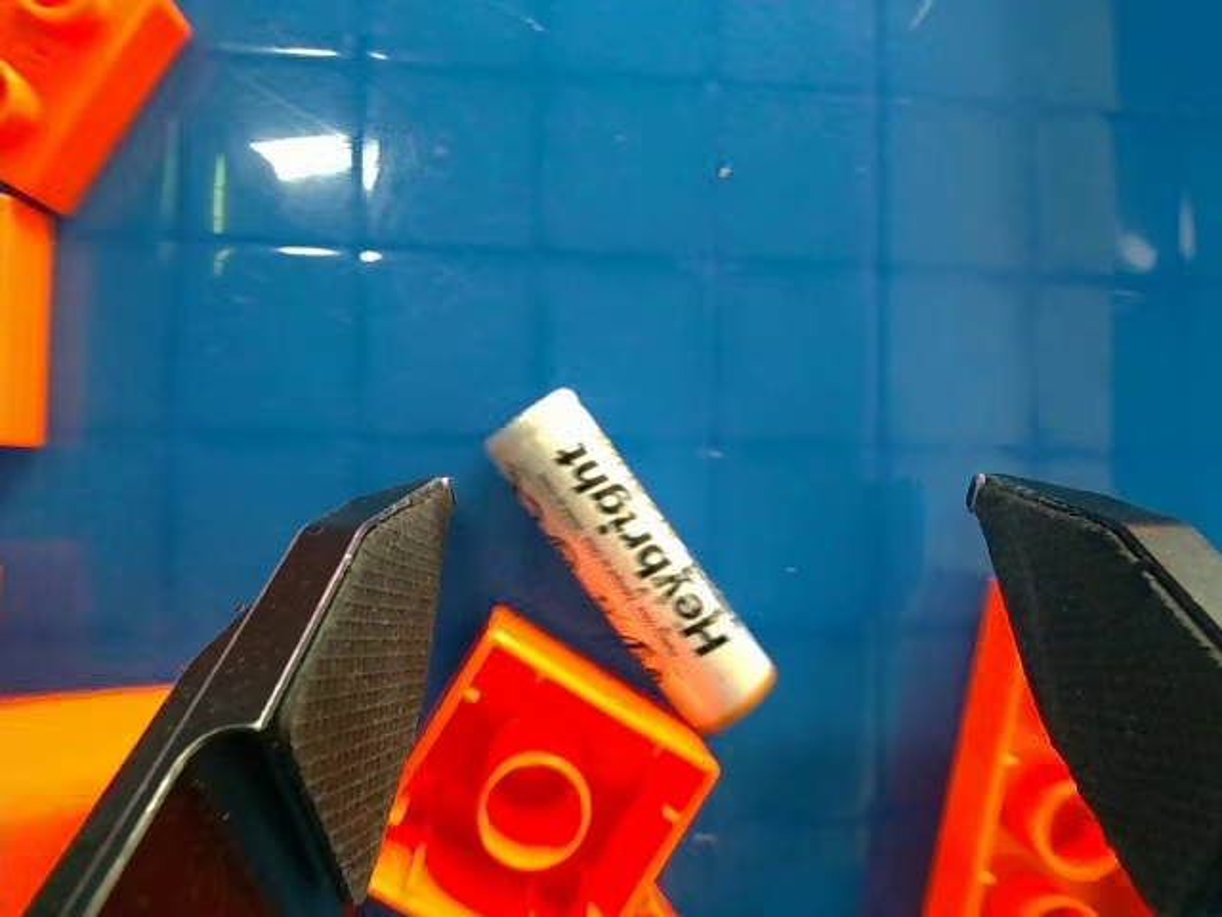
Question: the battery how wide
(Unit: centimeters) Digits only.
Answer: 1.5

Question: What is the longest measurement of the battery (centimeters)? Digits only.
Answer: 5.3

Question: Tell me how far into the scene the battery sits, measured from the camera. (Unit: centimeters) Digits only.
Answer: 10.7

